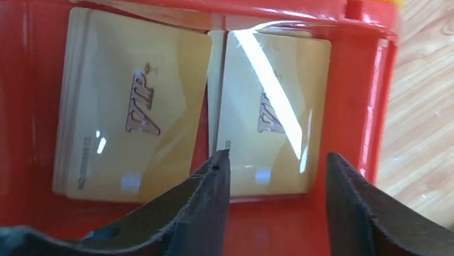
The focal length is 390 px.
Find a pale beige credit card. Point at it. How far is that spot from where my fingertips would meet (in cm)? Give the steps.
Where the fingertips would meet: at (276, 159), depth ≈ 14.9 cm
Pale beige credit card: at (274, 64), depth ≈ 19.8 cm
Ahead = object depth − fingertip depth = 19.8 − 14.9 = 4.9 cm
Right of the fingertips ≈ -0.2 cm
Down from the fingertips ≈ -4.2 cm
Distance = √(ahead² + right² + down²) = √(4.9² + (-0.2)² + (-4.2)²) = 6.5 cm
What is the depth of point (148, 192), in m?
0.19
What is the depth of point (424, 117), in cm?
25.4
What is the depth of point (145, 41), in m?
0.17
